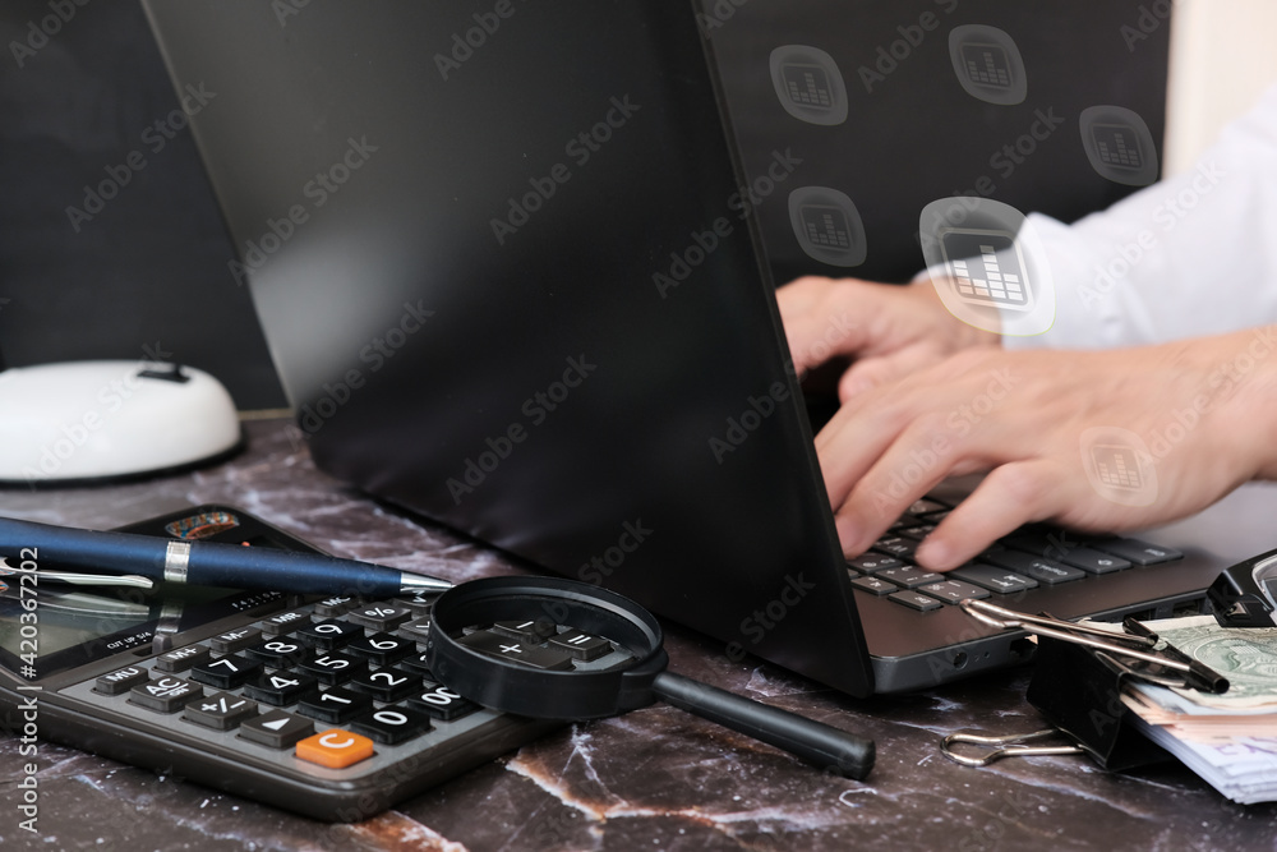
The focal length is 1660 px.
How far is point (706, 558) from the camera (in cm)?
57.7
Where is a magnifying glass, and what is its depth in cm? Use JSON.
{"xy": [595, 666], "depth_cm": 55.9}
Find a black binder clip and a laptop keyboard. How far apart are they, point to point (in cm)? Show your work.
Black binder clip: at (1089, 687), depth ≈ 52.0 cm
Laptop keyboard: at (992, 565), depth ≈ 63.3 cm
Difference in the image plane ≈ 3.0 cm
Depth difference = 63.3 - 52.0 = 11.3 cm
Total distance = sqrt(difference in the image plane^2 + depth difference^2) = sqrt(3.0^2 + 11.3^2) = 11.7 cm
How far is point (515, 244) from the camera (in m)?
0.593
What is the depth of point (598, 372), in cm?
58.2
